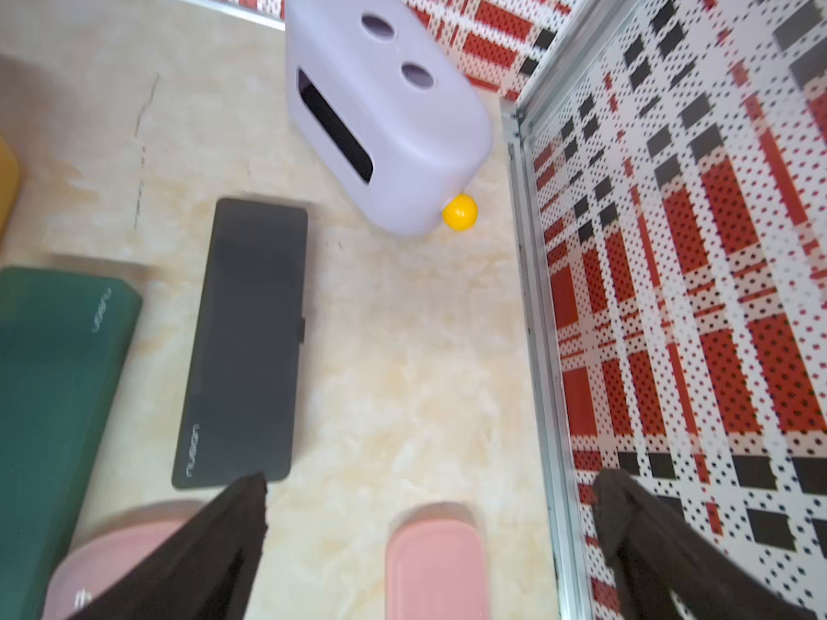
Q: in the tool frame, how should the end effector translate to align with the pink case located at column 435, row 564 in cm? Just the number. Positive means left and down.
(-0.5, 19.3)
How far apart are the fingertips and the green case located at column 10, row 440 in cm? Just the number.
26.0
From the tips of the fingers, how far forward along the approach axis is the pink case located at column 435, row 564 in cm? Just the number.
9.1
